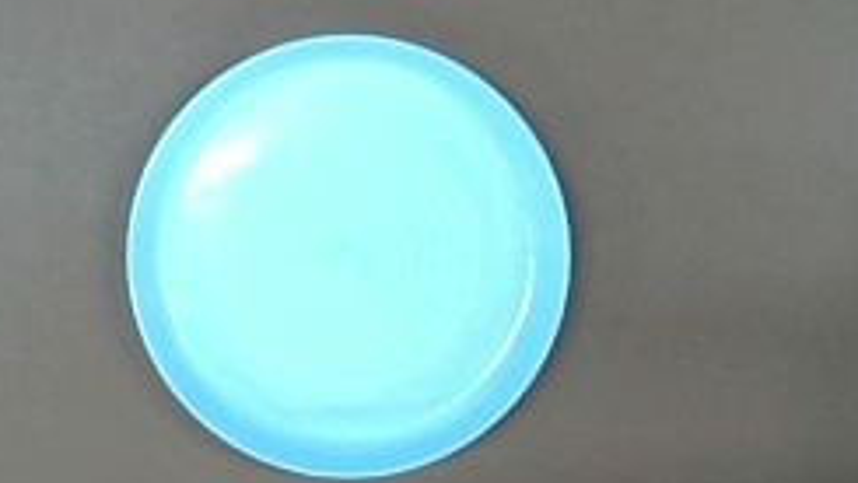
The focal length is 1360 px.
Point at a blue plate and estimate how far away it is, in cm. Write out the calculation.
Position in the image: (348, 260)
Edges: (127, 257), (572, 257)
Size in pixels = 572 − 127 = 445 px
Real size ≈ 18.7 cm
Depth = focal length × real size / size in pixels = 1360 × 18.7 / 445 = 57.2 cm
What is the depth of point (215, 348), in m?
0.586
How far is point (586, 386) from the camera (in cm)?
59.4
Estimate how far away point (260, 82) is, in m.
0.569
